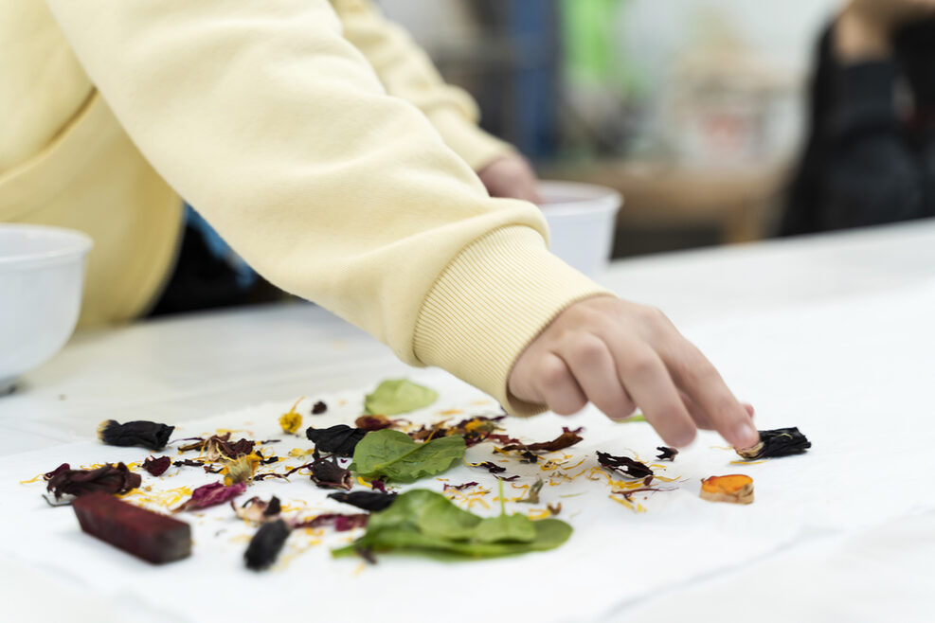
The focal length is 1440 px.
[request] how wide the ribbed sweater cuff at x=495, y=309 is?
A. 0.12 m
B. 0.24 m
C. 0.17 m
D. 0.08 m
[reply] D
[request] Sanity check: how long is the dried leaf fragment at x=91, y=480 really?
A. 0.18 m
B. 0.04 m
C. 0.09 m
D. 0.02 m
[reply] B
